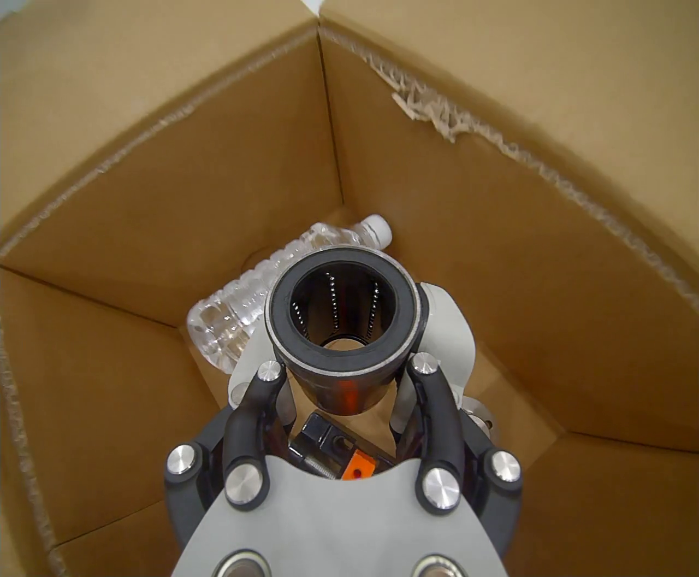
[request] Give me the range from the camera to point column 404, row 13. Tell me briefly.
[reply] It's 5.0 inches away.
[request] Please tell me the depth of point column 588, row 24 as seen from the camera. Tell me briefly.
[reply] Roughly 3.8 inches from the viewpoint.
[request] What's the distance from my viewpoint to point column 329, row 5? Tell me briefly.
[reply] 5.7 inches from the camera.
[request] Distance of point column 136, row 106 from the lens? Tell me briefly.
[reply] Maybe 5.5 inches.
[request] please estimate depth for point column 530, row 95
Tell me briefly.
[reply] The camera is 4.0 inches from point column 530, row 95.
[request] Depth estimate for point column 195, row 459, please. Tell me briefly.
[reply] About 2.4 inches.
